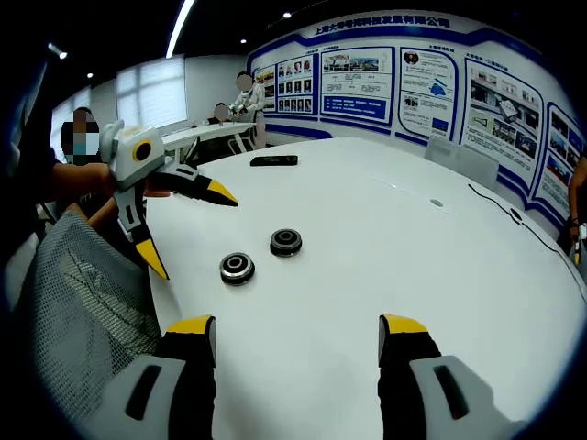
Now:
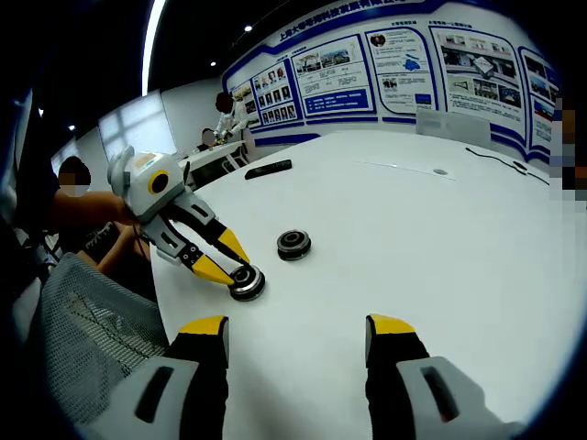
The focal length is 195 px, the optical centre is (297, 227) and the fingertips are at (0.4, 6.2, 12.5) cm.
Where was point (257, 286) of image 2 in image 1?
[246, 274]
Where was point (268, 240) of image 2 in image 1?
[263, 233]
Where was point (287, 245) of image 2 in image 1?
[280, 242]
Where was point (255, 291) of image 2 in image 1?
[244, 279]
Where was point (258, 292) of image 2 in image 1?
[246, 280]
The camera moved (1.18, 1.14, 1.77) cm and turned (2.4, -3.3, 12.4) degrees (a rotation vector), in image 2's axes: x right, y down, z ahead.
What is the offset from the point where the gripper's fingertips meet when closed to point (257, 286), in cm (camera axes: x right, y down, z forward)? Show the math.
Same point in image 1: (246, 274)
Lens distortion: too large to triangulate
Depth ≈ 19.6 cm
Right of the camera ≈ -4.3 cm
Down from the camera ≈ 6.2 cm
From the fingertips = (right, down, depth) - fingertips = (-4.3, 6.2, 19.6) - (0.4, 6.2, 12.5) = (-4.7, 0.0, 7.1) cm
Would closing now pinch that exact spot? no
